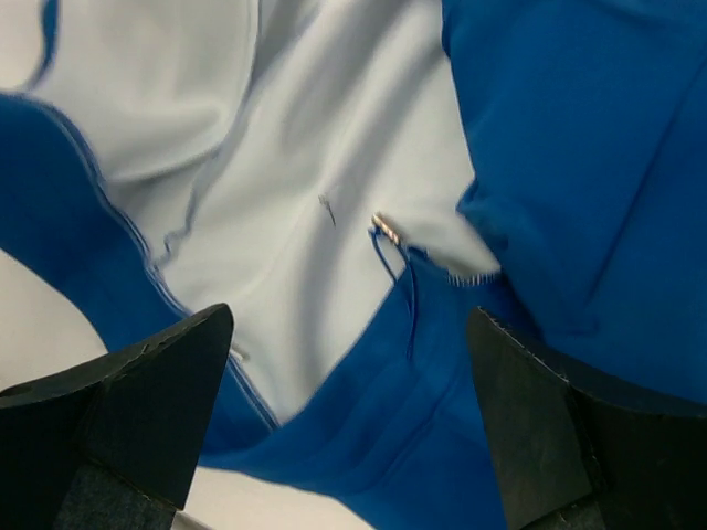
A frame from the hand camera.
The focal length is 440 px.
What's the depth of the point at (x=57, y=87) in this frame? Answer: Somewhere near 34.5 cm.
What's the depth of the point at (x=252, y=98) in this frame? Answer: Somewhere near 26.8 cm.
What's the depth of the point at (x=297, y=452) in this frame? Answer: Somewhere near 28.2 cm.
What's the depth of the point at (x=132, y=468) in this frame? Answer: Somewhere near 8.8 cm.
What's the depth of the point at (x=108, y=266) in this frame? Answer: Somewhere near 30.5 cm.
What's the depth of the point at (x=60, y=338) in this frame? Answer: Somewhere near 33.1 cm.
